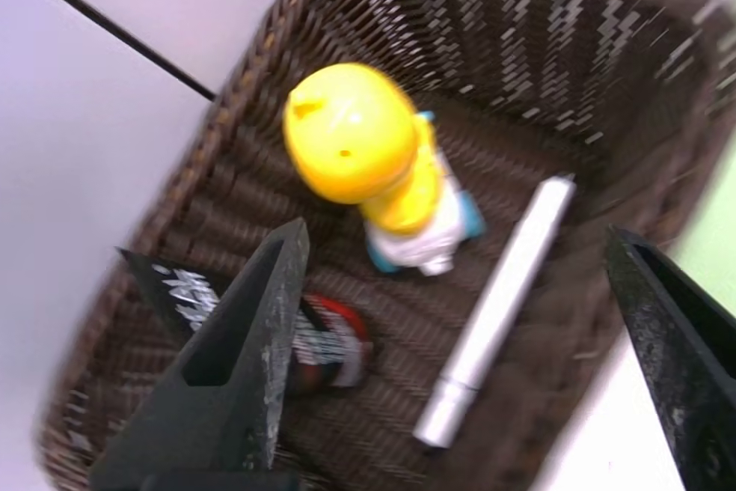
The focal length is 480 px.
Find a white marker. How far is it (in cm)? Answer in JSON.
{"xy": [508, 284], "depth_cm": 26.1}
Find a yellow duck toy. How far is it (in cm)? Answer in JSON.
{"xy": [369, 161], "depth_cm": 17.6}
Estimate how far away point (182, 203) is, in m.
0.23
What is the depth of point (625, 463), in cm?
23.0
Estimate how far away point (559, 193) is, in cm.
26.3
